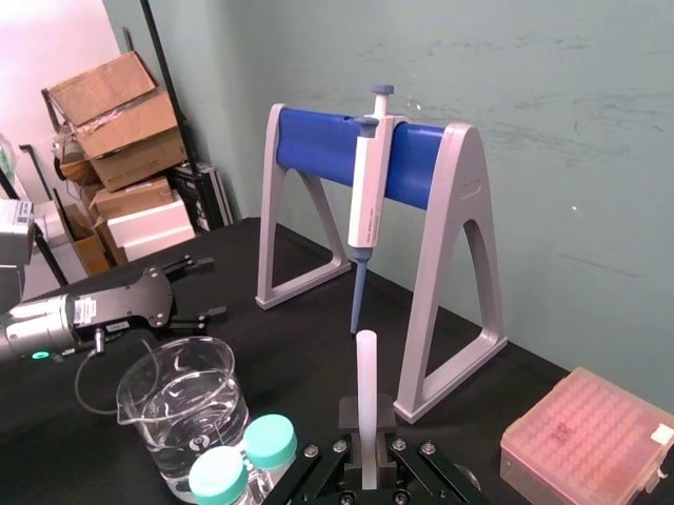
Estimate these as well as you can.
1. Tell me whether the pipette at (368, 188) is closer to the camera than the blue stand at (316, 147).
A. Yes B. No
A
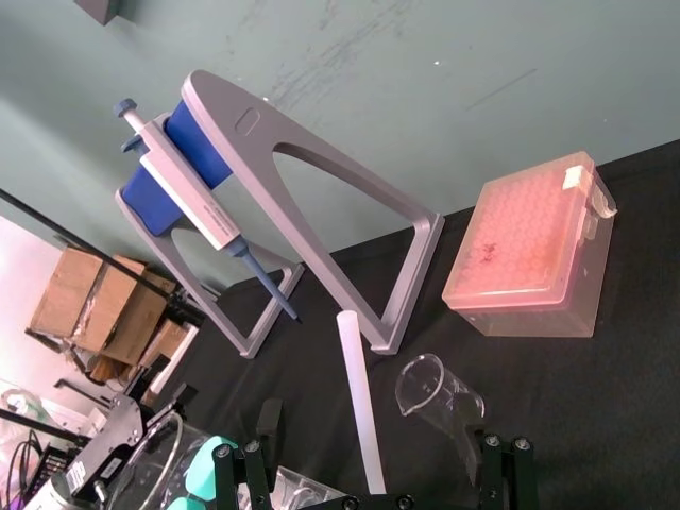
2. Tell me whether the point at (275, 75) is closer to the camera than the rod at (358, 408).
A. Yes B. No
B
